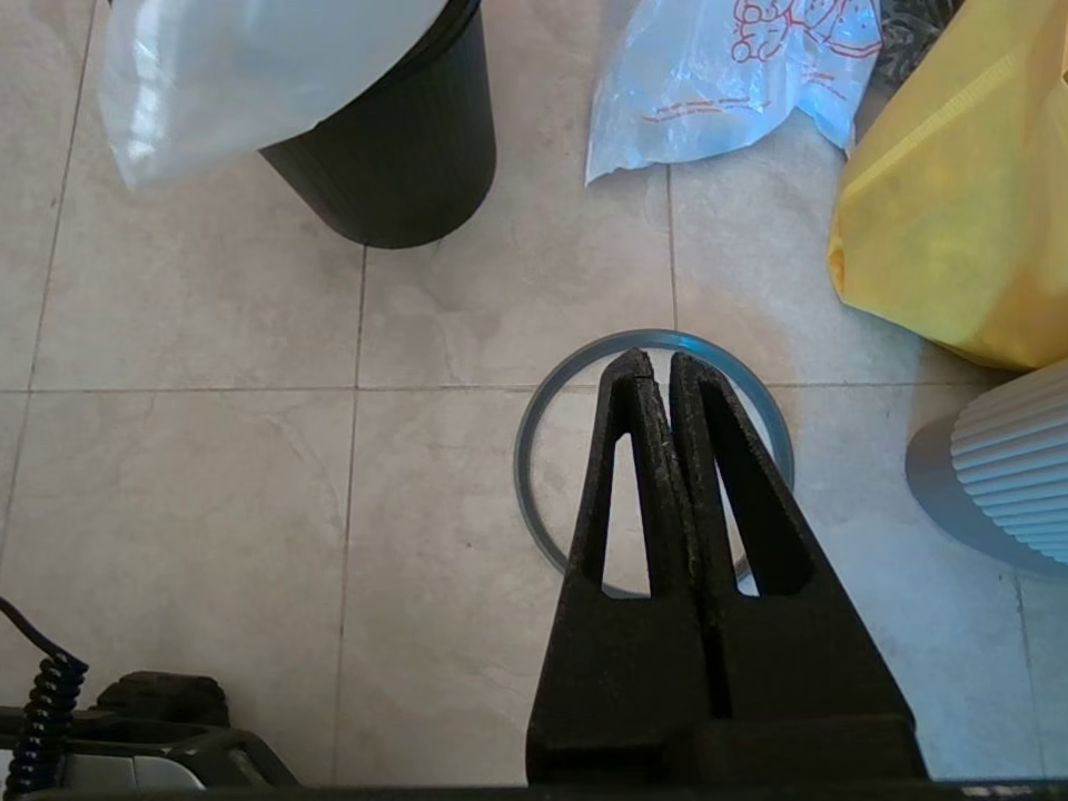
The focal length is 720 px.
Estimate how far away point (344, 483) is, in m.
0.652
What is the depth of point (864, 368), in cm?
68.3
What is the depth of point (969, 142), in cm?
52.1
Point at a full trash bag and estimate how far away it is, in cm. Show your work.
Pixel: (730, 78)
Endpoints: (596, 92), (864, 92)
Size in pixels = 864 − 596 = 268 px
True size ≈ 25.0 cm
Distance = focal length × true size ÷ size in pixels = 720 × 25.0 ÷ 268 = 67.2 cm
